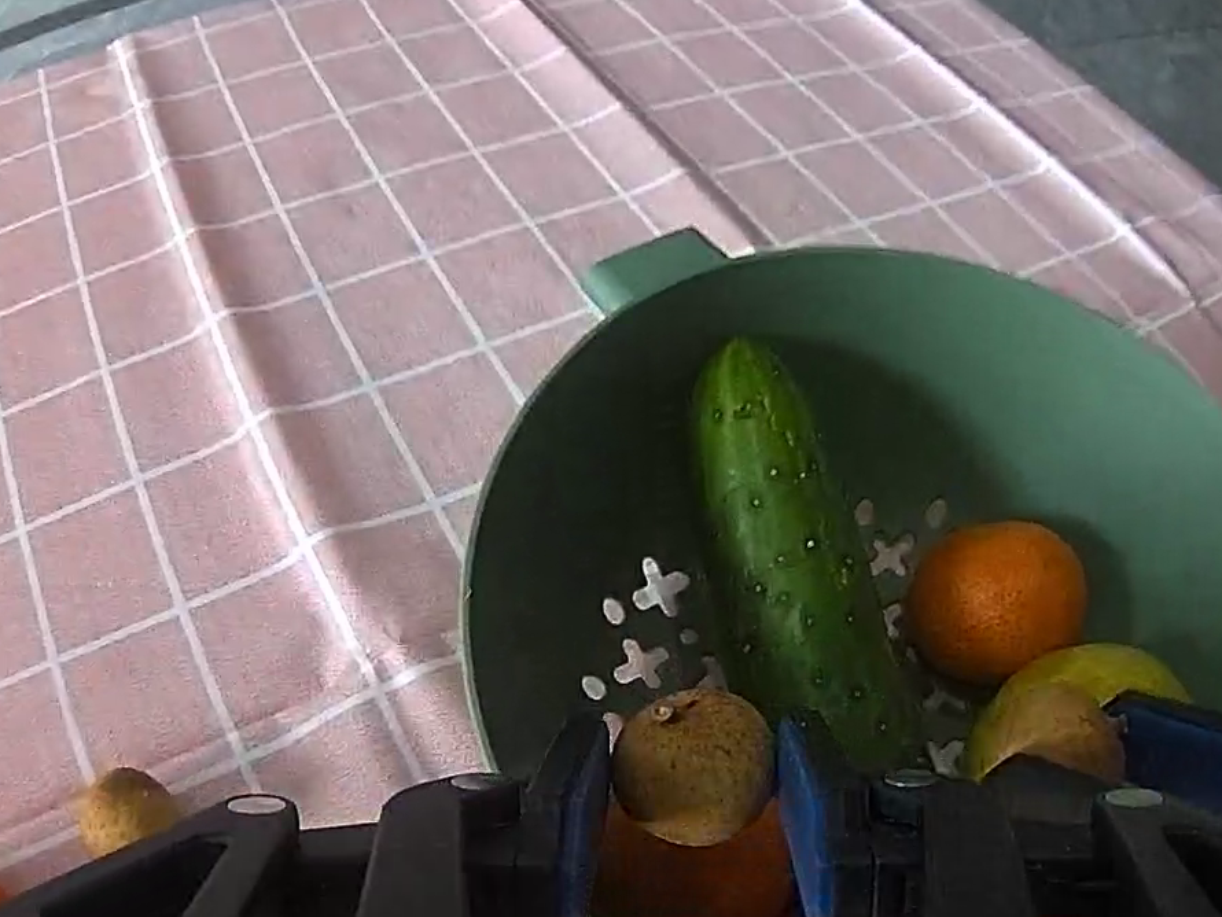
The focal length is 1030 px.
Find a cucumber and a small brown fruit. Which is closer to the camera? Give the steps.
Cucumber: pixel (794, 584), depth: about 21.3 cm
Small brown fruit: pixel (122, 807), depth: about 19.0 cm
Comparison: 19.0 < 21.3
Closer: small brown fruit
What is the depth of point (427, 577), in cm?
25.8
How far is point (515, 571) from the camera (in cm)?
19.4
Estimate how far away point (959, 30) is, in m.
0.494
